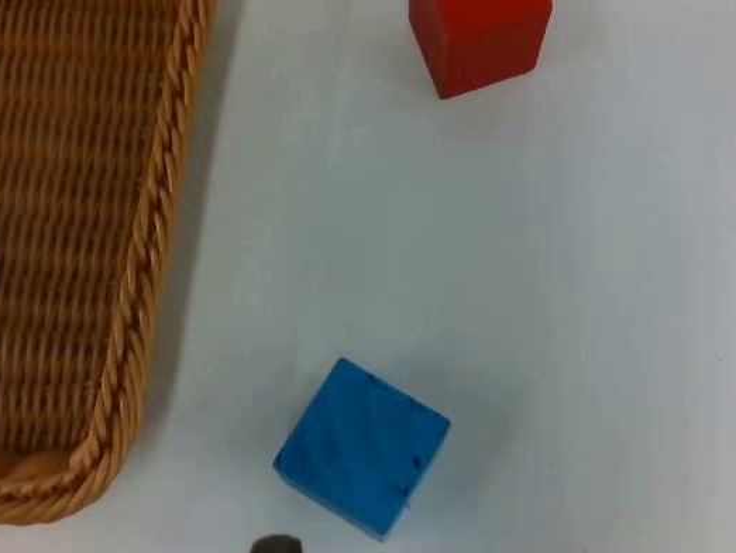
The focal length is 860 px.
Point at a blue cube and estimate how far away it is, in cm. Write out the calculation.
Position in the image: (363, 446)
Endpoints: (324, 507), (397, 390)
Apparent span = sqrt((397 - 324)**2 + (507 - 390)**2) = 138 px
Actual span ~ 5.2 cm
Depth = focal length * actual span / apparent span = 860 * 5.2 / 138 = 32.4 cm
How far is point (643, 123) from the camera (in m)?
0.40
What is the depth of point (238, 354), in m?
0.38
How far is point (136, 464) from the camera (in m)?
0.37
